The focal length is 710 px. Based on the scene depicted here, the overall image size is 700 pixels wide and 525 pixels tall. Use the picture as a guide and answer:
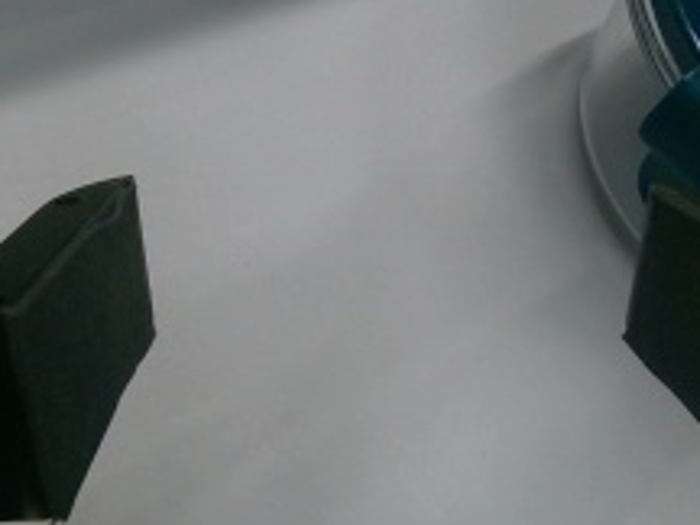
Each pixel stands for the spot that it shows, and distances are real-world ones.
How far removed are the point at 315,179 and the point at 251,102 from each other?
0.030 metres

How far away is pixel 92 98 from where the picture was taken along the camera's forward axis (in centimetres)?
18.6

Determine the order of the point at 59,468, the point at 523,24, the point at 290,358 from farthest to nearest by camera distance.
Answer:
the point at 523,24 > the point at 290,358 > the point at 59,468

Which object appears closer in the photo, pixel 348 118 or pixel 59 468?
pixel 59 468

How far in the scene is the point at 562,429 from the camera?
6.98 inches

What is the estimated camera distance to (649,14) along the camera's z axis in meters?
0.155

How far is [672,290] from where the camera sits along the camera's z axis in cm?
9.9

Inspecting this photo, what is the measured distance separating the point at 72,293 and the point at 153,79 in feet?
0.410

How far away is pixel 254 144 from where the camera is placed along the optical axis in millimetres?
192

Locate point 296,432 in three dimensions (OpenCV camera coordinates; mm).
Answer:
(-12, 39, 161)

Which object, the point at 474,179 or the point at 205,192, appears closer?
the point at 205,192

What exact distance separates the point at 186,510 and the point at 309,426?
32mm

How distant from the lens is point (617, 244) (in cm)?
20.7

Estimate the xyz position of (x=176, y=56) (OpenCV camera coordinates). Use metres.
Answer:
(-0.049, -0.059, 0.198)

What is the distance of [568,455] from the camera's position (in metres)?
0.175

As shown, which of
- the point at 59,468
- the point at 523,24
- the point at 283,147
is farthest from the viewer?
the point at 523,24

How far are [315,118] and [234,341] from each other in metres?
0.071

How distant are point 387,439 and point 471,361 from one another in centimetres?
3.1

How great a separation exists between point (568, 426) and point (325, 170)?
9.2cm

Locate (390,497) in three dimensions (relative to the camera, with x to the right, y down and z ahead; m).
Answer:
(0.009, 0.053, 0.160)

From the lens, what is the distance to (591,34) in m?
0.246

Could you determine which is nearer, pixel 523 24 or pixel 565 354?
pixel 565 354

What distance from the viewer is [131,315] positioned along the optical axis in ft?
0.328
